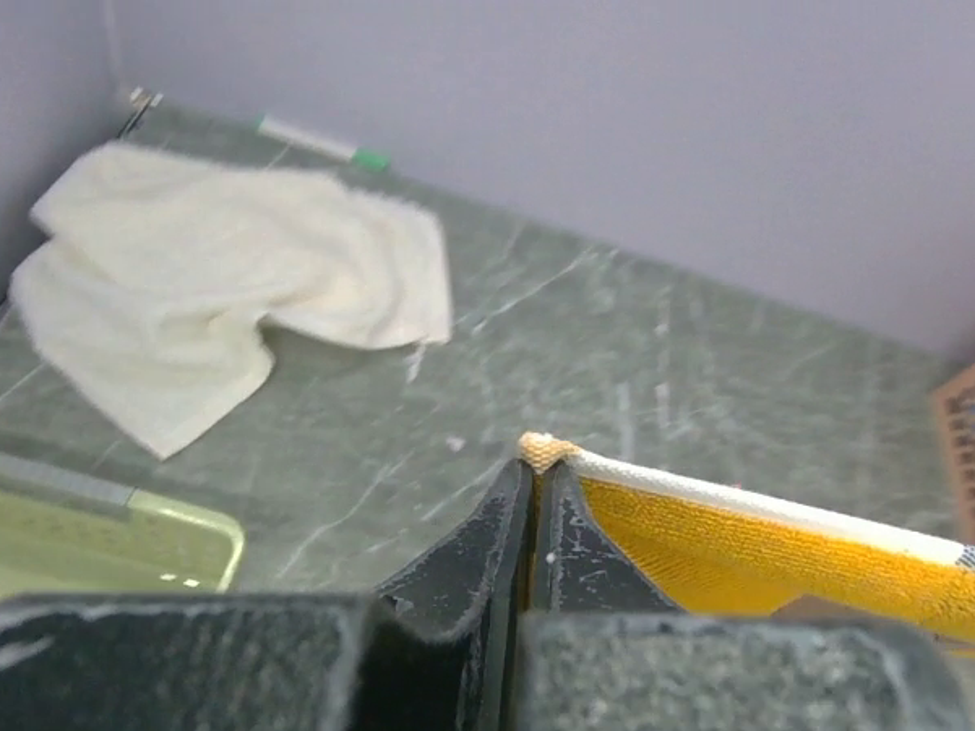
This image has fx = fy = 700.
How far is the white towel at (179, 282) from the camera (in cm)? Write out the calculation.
Physical size ≈ 28.8 cm
Edges: (34, 343), (384, 197)
Apparent size = sqrt((384 - 34)^2 + (343 - 197)^2) = 379 px
Depth = focal length * physical size / apparent size = 700 * 28.8 / 379 = 53.2 cm
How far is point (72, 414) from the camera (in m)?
0.464
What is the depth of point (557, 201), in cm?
69.7
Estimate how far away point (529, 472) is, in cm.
13.3
